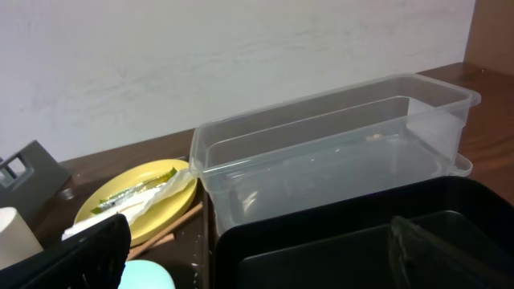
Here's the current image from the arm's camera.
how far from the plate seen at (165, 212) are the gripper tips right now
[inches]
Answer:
Distance is 12.0 in.
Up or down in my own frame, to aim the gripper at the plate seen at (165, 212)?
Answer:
Shift down.
